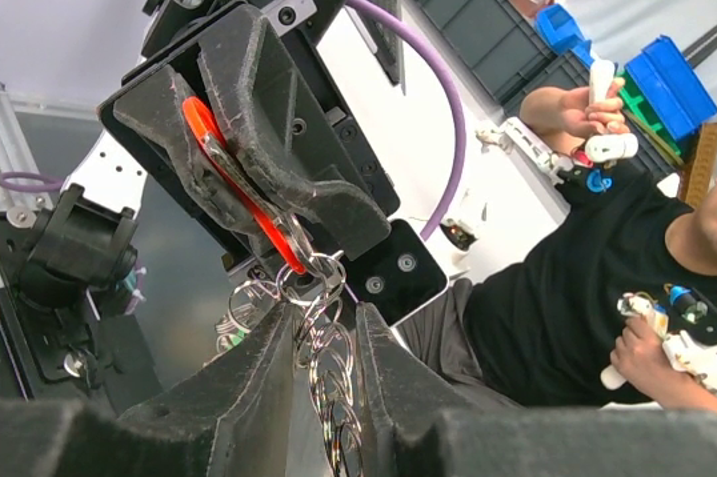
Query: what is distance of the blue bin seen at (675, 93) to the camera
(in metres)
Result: 1.816
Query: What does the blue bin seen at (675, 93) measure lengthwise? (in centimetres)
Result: 33.3
